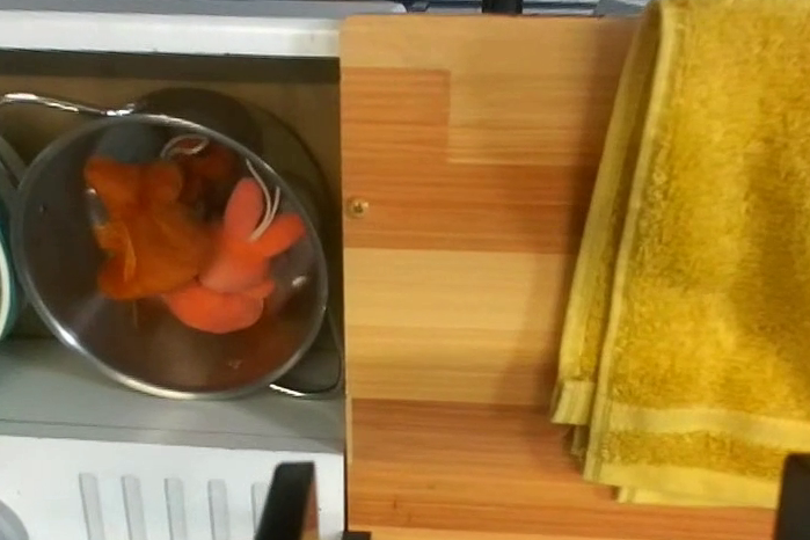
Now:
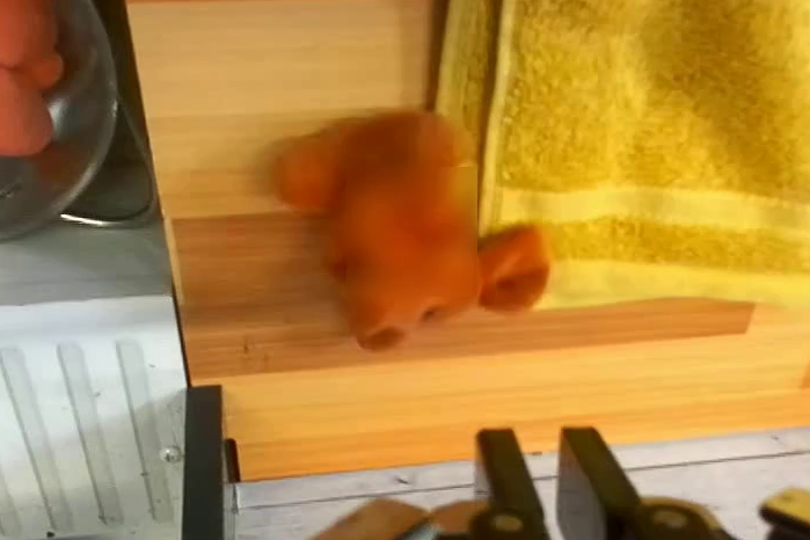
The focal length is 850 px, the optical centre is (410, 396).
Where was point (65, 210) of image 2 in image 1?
[274, 381]
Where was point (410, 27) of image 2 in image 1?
[546, 276]
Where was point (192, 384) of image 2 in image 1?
[349, 528]
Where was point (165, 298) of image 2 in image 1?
[337, 457]
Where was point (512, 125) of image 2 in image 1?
[622, 353]
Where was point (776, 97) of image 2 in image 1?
out of view
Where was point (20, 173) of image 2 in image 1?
[243, 351]
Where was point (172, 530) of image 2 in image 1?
out of view
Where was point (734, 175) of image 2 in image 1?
out of view
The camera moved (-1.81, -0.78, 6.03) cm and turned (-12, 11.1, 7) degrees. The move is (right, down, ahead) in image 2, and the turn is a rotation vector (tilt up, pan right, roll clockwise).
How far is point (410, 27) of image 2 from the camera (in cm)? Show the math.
Match in image 1: (546, 276)
Lens distortion: small
Without the rotation = (546, 276) rotated by (12, -11.1, -7) degrees = (355, 82)
Parallax in x = 355 - 410 = -55 px
Pixels from centre = 355 - 410 = -55 px
Depth = (focal length * move right - pixels from centre * move ahead) / parallax = (850 * (-1.81) - (-55) * 6.03) / (-55) = (-1538.5 - (-331.65)) / (-55) = -1206.85 / (-55) = 21.9 cm
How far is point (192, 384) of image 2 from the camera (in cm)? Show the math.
Match in image 1: (349, 528)
Lens distortion: small
Without the rotation = (349, 528) rotated by (12, -11.1, -7) degrees = (187, 367)
Parallax in y = 367 - 384 = -17 px
Pixels from centre = 367 - 396 = -29 px
Depth = (focal length * move down - pixels from centre * move ahead) / parallax = (850 * (-0.78) - (-29) * 6.03) / (-17) = (-663 - (-174.87)) / (-17) = -488.13 / (-17) = 28.7 cm
